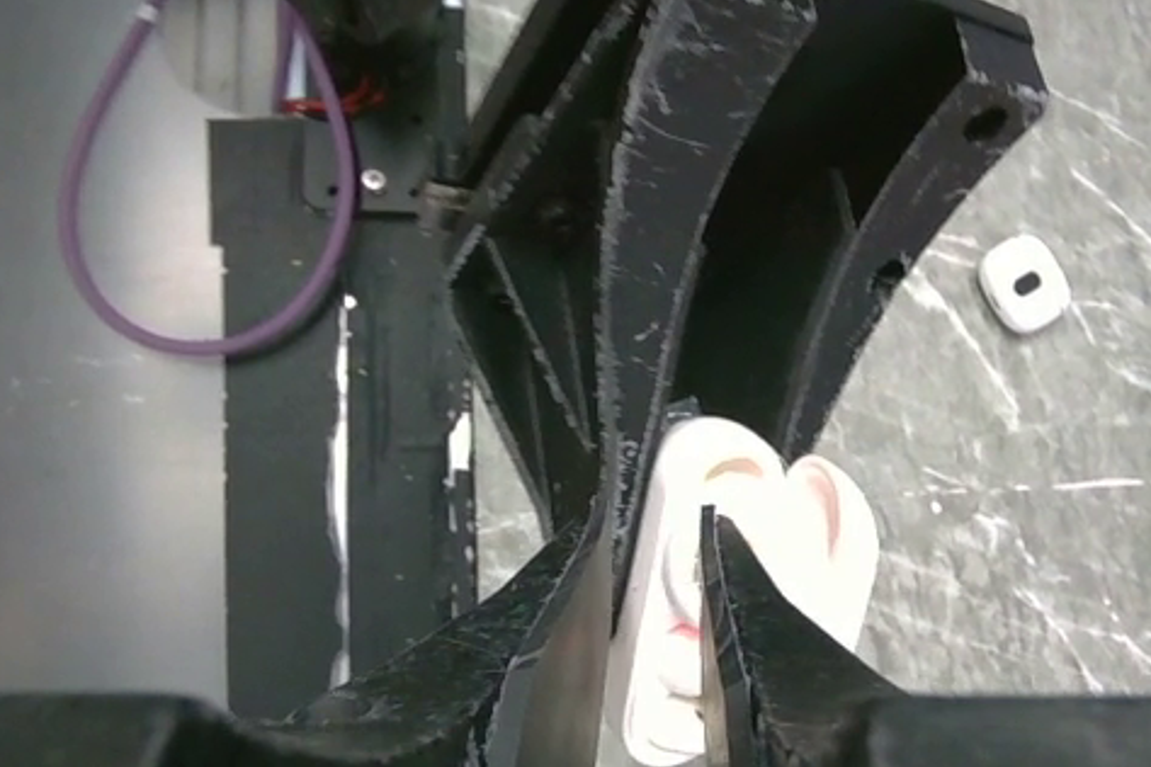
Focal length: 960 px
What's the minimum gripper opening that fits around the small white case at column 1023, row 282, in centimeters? approximately 5 centimeters
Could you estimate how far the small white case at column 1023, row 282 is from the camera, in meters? approximately 0.56 meters
